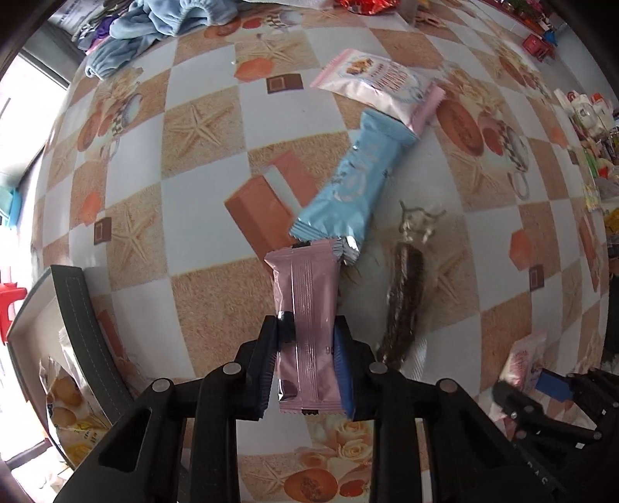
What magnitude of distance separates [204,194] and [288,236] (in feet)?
0.196

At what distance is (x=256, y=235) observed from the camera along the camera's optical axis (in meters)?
0.132

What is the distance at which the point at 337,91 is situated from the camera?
12.8 centimetres

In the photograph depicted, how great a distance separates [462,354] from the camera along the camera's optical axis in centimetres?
12.5

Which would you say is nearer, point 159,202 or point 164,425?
point 164,425

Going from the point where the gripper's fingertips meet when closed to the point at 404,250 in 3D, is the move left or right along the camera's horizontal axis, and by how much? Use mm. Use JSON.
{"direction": "right", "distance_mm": 54}

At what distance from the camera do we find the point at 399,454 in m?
0.041

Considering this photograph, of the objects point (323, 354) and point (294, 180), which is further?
point (294, 180)

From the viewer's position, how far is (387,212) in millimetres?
129

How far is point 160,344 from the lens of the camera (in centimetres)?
13.1

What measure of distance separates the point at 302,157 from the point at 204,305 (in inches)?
4.16

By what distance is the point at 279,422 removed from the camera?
127 mm

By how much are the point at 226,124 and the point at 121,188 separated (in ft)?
0.313

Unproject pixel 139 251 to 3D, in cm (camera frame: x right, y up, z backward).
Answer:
(-11.1, 0.8, -13.4)

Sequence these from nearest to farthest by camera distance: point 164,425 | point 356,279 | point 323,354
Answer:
point 164,425 → point 323,354 → point 356,279

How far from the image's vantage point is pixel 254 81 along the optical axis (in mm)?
136

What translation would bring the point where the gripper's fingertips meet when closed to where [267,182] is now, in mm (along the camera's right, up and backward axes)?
(-21, 82, -2)

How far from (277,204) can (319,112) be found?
0.070m

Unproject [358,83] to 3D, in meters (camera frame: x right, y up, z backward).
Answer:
(0.035, 0.114, -0.116)

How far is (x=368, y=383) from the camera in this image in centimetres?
7.2

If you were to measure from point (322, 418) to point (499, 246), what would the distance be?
0.551 ft

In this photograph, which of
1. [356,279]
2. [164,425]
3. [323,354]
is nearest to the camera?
[164,425]

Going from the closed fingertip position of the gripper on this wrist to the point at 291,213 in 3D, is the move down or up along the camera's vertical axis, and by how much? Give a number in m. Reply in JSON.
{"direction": "up", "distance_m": 0.063}

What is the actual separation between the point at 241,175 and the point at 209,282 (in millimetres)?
66

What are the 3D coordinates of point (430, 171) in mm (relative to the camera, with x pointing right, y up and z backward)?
(82, 59, -129)

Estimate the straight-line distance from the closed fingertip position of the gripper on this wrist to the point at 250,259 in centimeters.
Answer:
4.7
